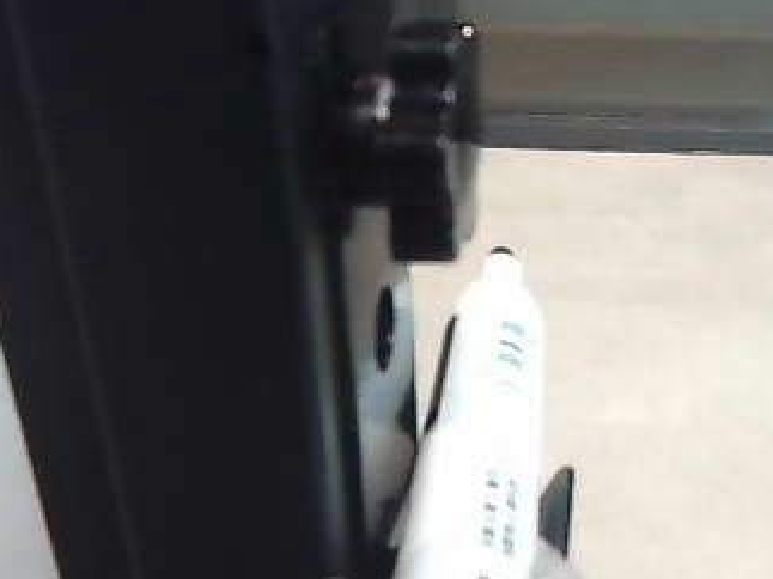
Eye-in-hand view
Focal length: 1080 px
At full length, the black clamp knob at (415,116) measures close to 2.1 centimetres.
